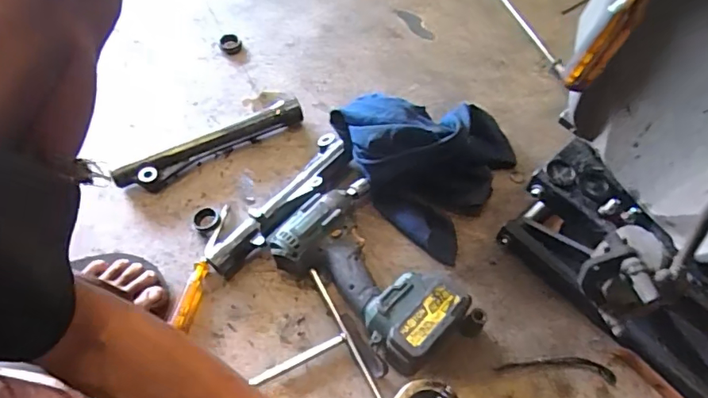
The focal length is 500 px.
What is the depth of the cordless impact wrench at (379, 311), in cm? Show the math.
Edges: (301, 208), (428, 352)
Physical size parallel to the image plane ≈ 24.0 cm
Size in pixels = √((428 - 301)² + (352 - 208)²) = 192 px
Depth = focal length · physical size / size in pixels = 500 · 24.0 / 192 = 62.5 cm
